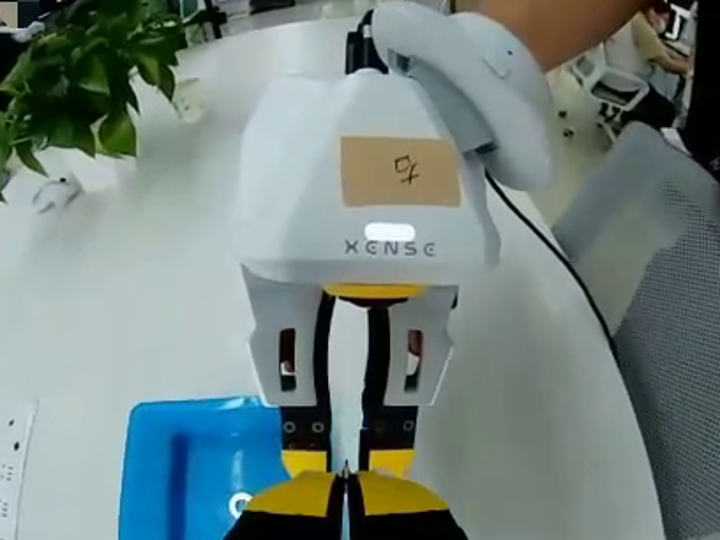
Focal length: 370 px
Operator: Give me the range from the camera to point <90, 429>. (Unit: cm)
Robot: Depth: 24.8 cm.
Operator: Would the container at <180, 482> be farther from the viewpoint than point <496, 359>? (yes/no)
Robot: no
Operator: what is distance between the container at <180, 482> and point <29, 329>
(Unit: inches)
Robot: I'd say 12.6 in.
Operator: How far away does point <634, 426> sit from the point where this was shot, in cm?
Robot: I'd say 22.4 cm.
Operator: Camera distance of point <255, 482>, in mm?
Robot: It's 222 mm away.
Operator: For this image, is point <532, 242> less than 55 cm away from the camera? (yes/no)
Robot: yes
